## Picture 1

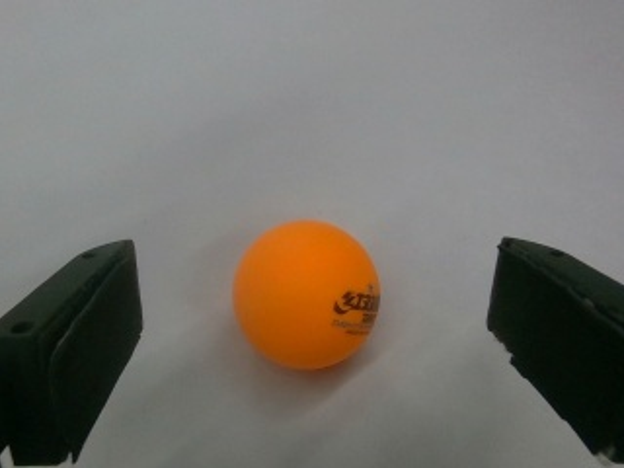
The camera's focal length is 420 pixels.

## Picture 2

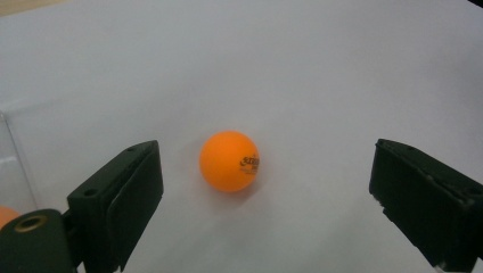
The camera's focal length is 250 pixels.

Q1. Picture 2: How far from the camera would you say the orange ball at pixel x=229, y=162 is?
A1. 148 millimetres

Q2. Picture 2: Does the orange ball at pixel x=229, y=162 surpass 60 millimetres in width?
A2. no

